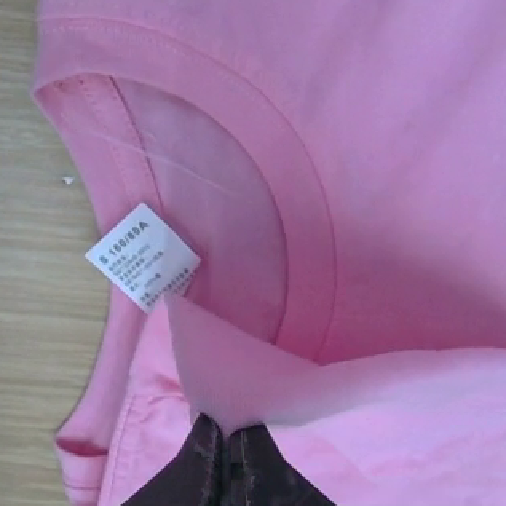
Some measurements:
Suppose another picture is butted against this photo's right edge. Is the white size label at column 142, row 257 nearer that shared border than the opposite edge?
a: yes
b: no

b

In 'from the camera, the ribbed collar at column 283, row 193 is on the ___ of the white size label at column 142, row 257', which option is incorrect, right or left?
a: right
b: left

b

